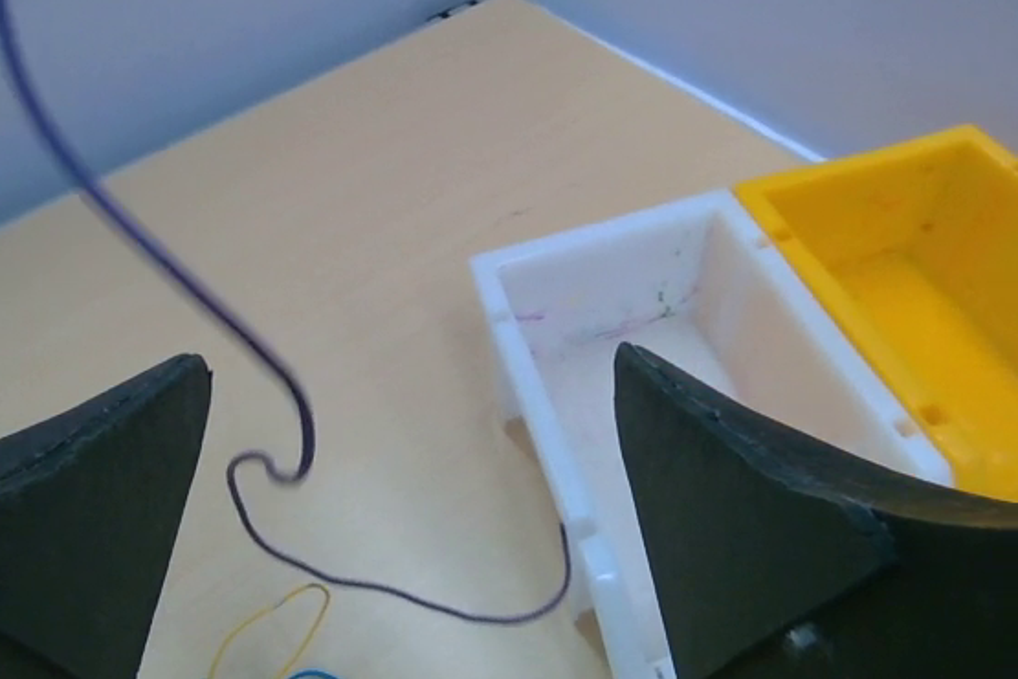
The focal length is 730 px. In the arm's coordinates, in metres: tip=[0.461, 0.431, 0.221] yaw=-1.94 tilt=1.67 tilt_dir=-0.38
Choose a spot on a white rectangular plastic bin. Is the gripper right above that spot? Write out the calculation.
White rectangular plastic bin: pixel (681, 278)
Going straight down, the gripper lands at: (469, 664)
Offset right in the picture: about 0.108 m
Offset up in the picture: about 0.149 m
Picture right, in the arm's axes = (cos(yaw), sin(yaw)) = (cos(-1.94), sin(-1.94)) = (-0.361, -0.933)
Picture up, in the arm's axes = (-sin(yaw), cos(yaw)) = (0.933, -0.361)
Move = offset right * picture right + offset up * picture up = 0.108 * (-0.361, -0.933) + 0.149 * (0.933, -0.361) = (0.100, -0.155) m
Goal = tip + move = (0.461, 0.431) + (0.100, -0.155) = (0.561, 0.276) m
Distance to move = sqrt(0.100^2 + (-0.155)^2) = 0.184 m
Lined up (within 0.02 m)? 0.184 >= 0.02, so no
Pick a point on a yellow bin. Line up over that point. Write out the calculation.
Yellow bin: pixel (901, 232)
Going straight down, the gripper lands at: (469, 664)
Offset right in the picture: about 0.222 m
Offset up in the picture: about 0.173 m
Picture right, in the arm's axes = (cos(yaw), sin(yaw)) = (cos(-1.94), sin(-1.94)) = (-0.361, -0.933)
Picture up, in the arm's axes = (-sin(yaw), cos(yaw)) = (0.933, -0.361)
Move = offset right * picture right + offset up * picture up = 0.222 * (-0.361, -0.933) + 0.173 * (0.933, -0.361) = (0.081, -0.270) m
Goal = tip + move = (0.461, 0.431) + (0.081, -0.270) = (0.542, 0.161) m
Distance to move = sqrt(0.081^2 + (-0.270)^2) = 0.282 m
Lined up before moving (within 0.02 m)? 0.282 >= 0.02, so no
